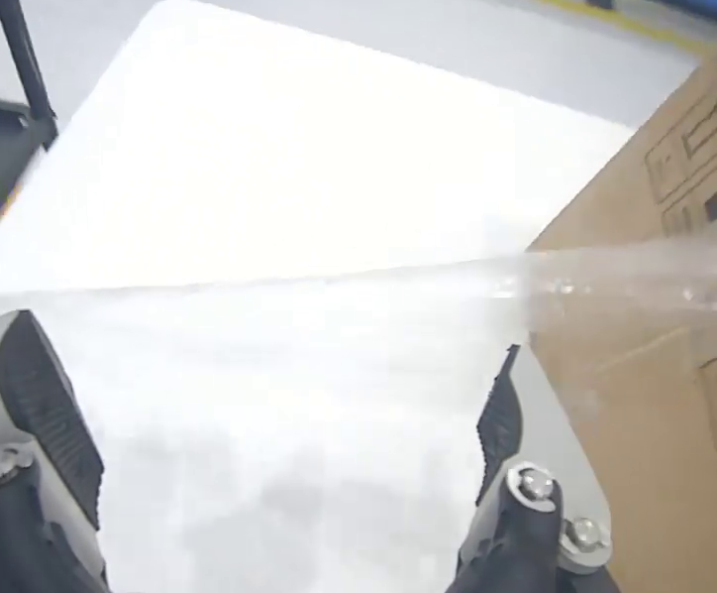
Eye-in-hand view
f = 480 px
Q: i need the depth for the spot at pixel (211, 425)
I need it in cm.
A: About 22.6 cm from the camera.
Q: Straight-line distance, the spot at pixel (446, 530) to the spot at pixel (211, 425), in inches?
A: Roughly 5.0 in.
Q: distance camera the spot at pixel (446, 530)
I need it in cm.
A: 23.5 cm from the camera.
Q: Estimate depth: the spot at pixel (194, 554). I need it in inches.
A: It's 7.6 in away.
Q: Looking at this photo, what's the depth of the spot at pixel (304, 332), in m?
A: 0.269 m.
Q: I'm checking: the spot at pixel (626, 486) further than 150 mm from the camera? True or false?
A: True
